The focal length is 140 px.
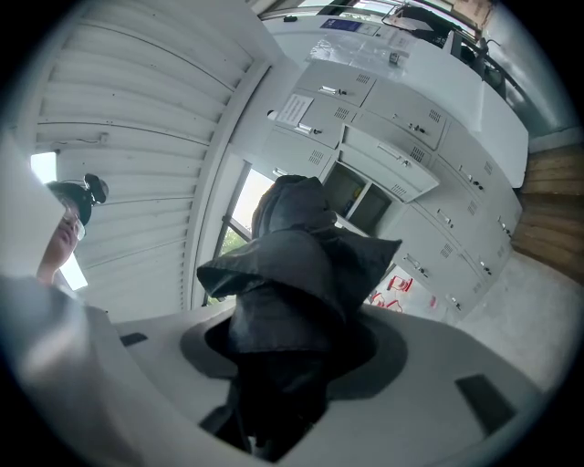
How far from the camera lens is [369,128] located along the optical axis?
54.3cm

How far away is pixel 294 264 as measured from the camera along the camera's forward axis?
7.5 cm

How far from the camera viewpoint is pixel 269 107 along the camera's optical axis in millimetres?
1154

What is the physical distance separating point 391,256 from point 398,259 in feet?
2.437

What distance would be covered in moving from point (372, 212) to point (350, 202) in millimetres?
202

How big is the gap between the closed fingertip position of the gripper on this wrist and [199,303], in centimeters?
376.4

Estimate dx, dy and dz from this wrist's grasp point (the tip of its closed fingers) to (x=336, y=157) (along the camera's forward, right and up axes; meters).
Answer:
(0.544, 0.238, 0.441)

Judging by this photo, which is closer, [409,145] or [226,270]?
[226,270]

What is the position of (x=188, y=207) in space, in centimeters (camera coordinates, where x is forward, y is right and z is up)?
(166.1, -145.9, 33.8)

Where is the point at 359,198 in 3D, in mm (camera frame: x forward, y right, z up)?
(692, 369, 180)

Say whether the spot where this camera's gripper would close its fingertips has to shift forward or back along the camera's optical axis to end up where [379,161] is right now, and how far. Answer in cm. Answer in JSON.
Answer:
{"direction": "forward", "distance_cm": 37.3}

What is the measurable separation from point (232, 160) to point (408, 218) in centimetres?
178.9

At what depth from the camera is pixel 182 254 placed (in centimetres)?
193.7

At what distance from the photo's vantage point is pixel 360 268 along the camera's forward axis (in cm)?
8.7

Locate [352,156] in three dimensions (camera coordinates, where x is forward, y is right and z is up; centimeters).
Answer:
(55.6, 27.8, 34.4)

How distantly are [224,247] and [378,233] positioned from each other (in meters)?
2.206

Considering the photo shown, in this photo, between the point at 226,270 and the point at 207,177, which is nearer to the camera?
the point at 226,270

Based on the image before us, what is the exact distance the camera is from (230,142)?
4.556ft

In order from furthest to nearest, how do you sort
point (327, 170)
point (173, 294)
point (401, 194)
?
point (173, 294), point (327, 170), point (401, 194)

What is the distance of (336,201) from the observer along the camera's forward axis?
1.063 m

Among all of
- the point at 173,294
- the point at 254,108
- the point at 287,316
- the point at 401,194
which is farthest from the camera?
the point at 173,294

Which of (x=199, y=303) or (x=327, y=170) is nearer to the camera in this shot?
(x=327, y=170)

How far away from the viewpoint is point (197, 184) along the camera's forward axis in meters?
1.543

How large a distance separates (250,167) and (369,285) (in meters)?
1.956

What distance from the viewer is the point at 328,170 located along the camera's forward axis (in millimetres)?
684

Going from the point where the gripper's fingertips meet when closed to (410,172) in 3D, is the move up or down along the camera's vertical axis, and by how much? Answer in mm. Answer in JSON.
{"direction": "up", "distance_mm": 277}

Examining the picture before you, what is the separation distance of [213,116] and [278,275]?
1.969 metres
